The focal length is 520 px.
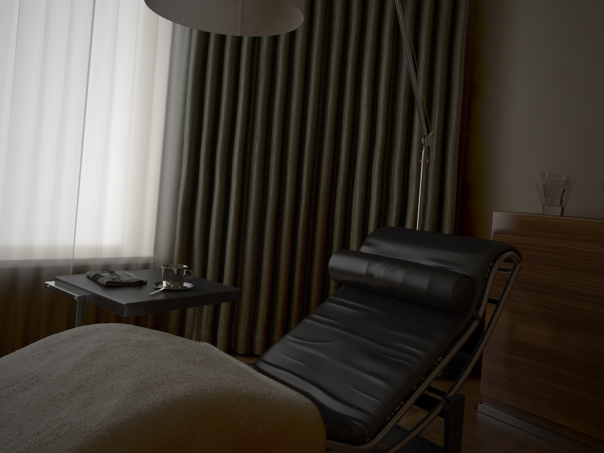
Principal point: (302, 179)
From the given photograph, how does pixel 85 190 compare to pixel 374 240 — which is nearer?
pixel 374 240

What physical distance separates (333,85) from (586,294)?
5.14 ft

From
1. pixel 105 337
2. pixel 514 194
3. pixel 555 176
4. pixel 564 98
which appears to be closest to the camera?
pixel 105 337

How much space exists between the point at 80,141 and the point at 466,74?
2.12 m

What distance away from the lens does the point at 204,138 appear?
285cm

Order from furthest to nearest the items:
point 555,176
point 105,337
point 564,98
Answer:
point 564,98, point 555,176, point 105,337

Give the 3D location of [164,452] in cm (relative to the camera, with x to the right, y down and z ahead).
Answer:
(-25, 50, 95)

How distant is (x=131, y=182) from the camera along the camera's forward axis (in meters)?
2.80

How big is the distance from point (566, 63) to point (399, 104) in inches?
32.8

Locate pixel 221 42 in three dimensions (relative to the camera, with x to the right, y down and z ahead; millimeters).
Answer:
(-448, -764, 2897)

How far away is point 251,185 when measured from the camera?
2.83m

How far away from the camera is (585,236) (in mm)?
2022

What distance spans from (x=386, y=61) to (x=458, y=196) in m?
0.87

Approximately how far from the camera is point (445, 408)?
154 centimetres

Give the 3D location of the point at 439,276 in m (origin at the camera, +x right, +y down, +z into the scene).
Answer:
(0.43, 0.31, 1.65)

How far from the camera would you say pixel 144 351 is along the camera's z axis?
48.8 inches

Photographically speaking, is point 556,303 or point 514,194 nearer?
point 556,303

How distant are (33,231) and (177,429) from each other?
1.85 meters

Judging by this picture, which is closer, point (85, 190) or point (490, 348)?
point (490, 348)

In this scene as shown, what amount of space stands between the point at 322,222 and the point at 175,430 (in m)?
1.93

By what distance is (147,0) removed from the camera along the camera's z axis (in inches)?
57.6

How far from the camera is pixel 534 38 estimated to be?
8.84ft

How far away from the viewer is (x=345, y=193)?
2.86 meters
